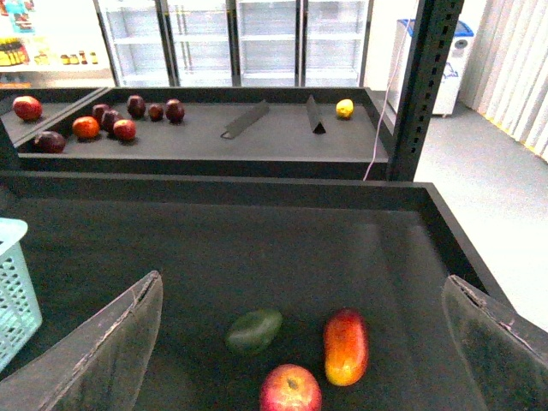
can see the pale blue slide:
no
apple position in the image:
[291, 390]
